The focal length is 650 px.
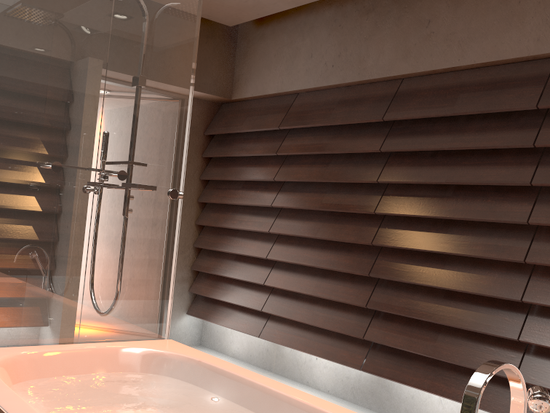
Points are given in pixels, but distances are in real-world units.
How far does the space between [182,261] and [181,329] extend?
1.85 feet

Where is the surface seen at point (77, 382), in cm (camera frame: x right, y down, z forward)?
(-69, 61, 224)

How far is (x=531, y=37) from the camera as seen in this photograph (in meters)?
3.30

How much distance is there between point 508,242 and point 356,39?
5.70 ft

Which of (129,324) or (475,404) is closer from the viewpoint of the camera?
(475,404)

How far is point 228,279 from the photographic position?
513 centimetres

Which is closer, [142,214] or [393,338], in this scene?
[142,214]

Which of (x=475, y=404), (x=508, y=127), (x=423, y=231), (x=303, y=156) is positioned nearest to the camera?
(x=475, y=404)

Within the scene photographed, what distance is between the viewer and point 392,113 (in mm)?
3885

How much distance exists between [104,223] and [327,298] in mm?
1978

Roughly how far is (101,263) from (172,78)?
0.82 m

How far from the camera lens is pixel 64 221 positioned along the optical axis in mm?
2420

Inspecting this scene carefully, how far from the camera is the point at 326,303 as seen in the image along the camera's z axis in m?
4.27

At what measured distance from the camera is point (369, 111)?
160 inches

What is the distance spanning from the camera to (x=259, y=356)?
193 inches

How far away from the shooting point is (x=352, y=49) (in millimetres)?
4282

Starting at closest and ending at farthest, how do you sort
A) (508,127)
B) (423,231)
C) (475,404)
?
(475,404), (508,127), (423,231)

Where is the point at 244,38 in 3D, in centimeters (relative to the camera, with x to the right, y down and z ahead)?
(-25, -136, 524)

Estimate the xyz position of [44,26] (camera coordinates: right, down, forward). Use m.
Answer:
(-0.84, -0.66, 2.34)

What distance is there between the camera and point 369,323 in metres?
3.93

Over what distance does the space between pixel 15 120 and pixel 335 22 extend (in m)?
2.70

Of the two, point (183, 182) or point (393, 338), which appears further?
point (393, 338)

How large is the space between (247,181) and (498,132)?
7.24ft
